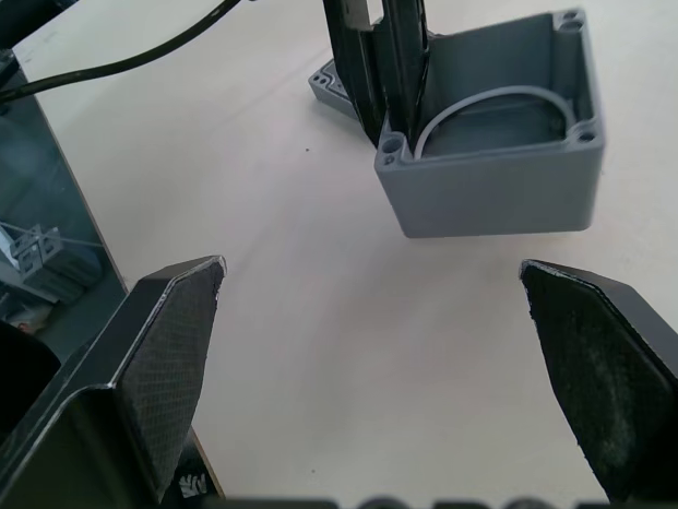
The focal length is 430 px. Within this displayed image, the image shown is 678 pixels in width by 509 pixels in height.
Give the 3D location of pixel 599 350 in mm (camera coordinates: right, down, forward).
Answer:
(45, 17, 71)

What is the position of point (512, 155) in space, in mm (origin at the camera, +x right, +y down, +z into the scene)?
(53, -30, 128)

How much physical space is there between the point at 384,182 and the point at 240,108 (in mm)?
234

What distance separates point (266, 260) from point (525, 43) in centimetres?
17.0

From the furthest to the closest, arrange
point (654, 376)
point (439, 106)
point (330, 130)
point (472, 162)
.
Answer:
point (330, 130) > point (439, 106) > point (472, 162) > point (654, 376)

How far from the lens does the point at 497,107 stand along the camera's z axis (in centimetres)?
17.3

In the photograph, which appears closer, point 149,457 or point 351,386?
point 149,457

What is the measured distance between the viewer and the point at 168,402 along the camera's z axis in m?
0.069

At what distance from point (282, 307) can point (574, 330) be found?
0.170m

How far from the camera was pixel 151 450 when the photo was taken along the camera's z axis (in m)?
0.064

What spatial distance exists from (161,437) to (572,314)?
3.04 inches

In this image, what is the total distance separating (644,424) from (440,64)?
151 mm

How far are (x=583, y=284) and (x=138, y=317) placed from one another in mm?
78

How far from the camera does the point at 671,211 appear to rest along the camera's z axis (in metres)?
0.181

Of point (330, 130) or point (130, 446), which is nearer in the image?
point (130, 446)

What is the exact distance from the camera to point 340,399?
19.4cm

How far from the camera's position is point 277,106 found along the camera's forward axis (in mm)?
324

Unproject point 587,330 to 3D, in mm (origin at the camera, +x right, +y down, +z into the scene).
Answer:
(45, 14, 75)

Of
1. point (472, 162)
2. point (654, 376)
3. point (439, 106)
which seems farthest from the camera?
point (439, 106)

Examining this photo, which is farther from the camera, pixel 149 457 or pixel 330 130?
pixel 330 130

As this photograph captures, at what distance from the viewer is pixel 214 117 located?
1.144 ft

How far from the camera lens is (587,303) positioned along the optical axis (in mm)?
75

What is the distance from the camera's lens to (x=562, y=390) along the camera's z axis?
8.4 cm
